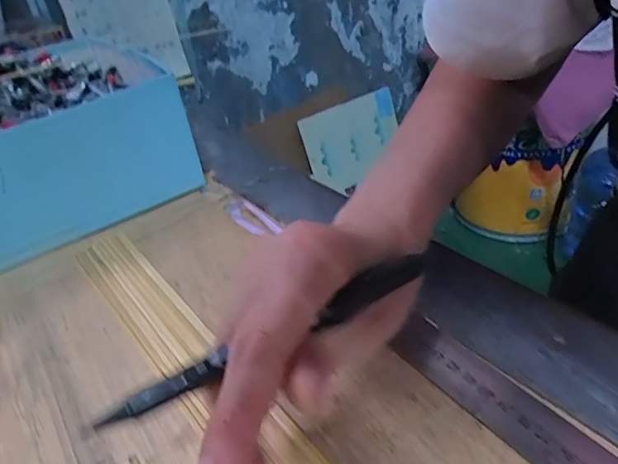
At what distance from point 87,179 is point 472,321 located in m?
0.356

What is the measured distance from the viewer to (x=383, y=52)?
126.3cm

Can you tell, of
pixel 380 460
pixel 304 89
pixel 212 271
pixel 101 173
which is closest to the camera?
pixel 380 460

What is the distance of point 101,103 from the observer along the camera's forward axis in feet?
1.185

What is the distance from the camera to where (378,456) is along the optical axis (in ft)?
0.710

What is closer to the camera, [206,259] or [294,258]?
[294,258]

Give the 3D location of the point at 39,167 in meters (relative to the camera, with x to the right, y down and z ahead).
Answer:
(-0.216, -0.051, 0.397)

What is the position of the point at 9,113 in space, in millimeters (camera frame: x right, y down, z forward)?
(-230, -91, 381)

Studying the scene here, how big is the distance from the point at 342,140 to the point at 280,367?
3.679 feet

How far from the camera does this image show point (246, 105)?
1.070m

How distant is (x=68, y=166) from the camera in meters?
0.420

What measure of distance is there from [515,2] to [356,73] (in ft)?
3.349

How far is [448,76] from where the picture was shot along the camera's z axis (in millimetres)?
332

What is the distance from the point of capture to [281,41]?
1082 millimetres

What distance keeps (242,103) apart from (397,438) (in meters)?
0.938

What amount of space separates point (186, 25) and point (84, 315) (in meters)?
0.785

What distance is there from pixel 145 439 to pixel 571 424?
19.4cm

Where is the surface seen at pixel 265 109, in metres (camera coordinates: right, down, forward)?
(-0.097, -0.270, 1.096)

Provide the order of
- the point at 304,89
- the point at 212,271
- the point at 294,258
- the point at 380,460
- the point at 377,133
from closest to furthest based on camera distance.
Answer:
the point at 294,258 < the point at 380,460 < the point at 212,271 < the point at 304,89 < the point at 377,133

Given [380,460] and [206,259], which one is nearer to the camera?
[380,460]

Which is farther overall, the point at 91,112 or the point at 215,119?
the point at 215,119

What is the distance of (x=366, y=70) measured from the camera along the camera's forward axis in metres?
1.250

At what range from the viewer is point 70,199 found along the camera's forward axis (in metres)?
0.463
